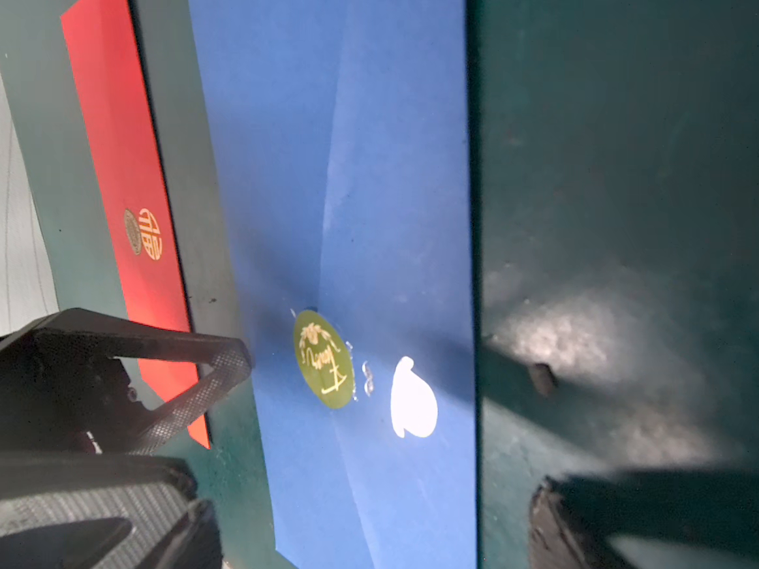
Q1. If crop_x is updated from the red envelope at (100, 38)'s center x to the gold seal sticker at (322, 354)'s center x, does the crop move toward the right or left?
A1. right

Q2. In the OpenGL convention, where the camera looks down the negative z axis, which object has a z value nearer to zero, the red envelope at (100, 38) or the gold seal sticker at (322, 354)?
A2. the gold seal sticker

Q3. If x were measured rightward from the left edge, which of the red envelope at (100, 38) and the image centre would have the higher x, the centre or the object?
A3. the centre

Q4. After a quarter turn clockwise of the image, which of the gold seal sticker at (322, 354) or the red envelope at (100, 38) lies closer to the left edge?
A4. the gold seal sticker

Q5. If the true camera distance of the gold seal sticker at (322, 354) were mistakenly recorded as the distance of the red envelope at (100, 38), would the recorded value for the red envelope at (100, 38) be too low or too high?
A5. too low

